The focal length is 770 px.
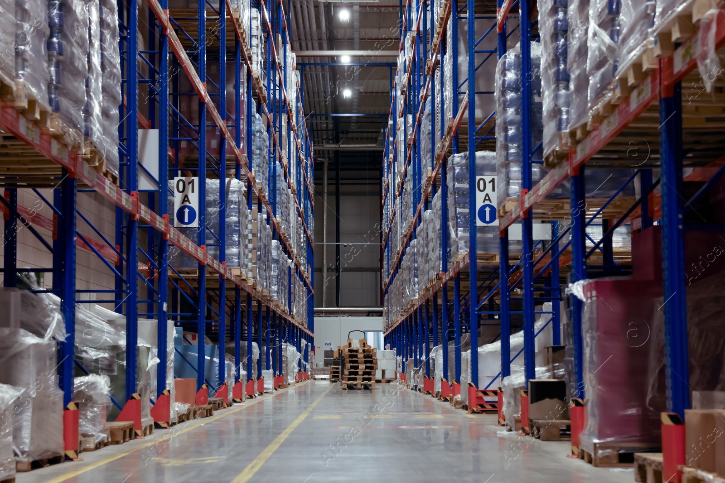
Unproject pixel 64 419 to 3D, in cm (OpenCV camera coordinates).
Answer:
(-252, 151, 652)

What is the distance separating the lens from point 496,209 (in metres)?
10.8

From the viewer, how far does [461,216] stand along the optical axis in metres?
12.1

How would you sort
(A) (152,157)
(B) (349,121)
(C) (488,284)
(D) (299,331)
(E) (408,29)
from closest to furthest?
1. (A) (152,157)
2. (C) (488,284)
3. (E) (408,29)
4. (D) (299,331)
5. (B) (349,121)

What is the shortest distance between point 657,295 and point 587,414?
1059mm

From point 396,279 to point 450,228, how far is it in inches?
564

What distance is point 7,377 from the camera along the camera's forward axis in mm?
5895

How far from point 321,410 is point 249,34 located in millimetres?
8251

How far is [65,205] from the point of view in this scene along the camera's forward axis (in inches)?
271

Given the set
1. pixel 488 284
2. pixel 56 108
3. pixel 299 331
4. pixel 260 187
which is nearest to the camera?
pixel 56 108

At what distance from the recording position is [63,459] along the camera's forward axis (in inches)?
250

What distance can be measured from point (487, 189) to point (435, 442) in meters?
4.42

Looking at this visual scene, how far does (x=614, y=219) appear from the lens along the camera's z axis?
34.7ft

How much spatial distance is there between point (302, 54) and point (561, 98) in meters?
22.8

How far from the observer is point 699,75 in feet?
15.9

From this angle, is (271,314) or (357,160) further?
(357,160)

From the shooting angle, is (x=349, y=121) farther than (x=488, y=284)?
Yes

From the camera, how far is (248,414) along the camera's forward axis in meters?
11.9

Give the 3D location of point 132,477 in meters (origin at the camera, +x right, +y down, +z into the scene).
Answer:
(-1.62, 1.67, 5.46)

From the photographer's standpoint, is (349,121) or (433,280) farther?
(349,121)

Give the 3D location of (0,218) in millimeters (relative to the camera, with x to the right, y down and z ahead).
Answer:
(-4689, -299, 10016)

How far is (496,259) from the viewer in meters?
11.5

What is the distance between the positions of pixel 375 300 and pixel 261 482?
35743 millimetres
